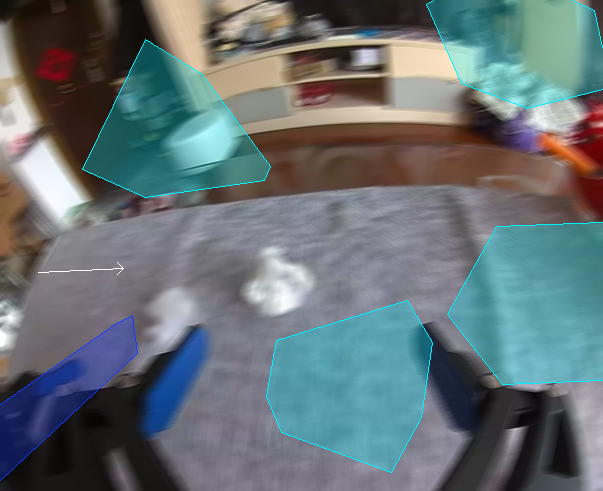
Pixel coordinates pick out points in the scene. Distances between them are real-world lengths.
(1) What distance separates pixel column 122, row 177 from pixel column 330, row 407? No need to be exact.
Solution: Pixel column 330, row 407 lies at a distance from pixel column 122, row 177 of about 2068 mm.
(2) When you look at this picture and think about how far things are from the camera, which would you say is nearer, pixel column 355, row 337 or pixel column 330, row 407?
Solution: Of pixel column 355, row 337 and pixel column 330, row 407, nearest the camera position is pixel column 330, row 407.
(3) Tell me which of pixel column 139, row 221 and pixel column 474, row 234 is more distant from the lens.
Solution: Comparing pixel column 474, row 234 and pixel column 139, row 221, the more distant object is pixel column 139, row 221.
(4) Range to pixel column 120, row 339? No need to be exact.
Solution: From the viewpoint of this photo, pixel column 120, row 339 is 205 mm away.
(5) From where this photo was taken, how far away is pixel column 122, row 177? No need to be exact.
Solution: The distance from the camera to pixel column 122, row 177 is 1551 mm.
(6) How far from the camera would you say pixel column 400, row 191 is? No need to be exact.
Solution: Pixel column 400, row 191 is at a depth of 254 mm.
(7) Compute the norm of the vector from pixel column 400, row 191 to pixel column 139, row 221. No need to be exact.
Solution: The actual distance between pixel column 400, row 191 and pixel column 139, row 221 is close to 360 mm.
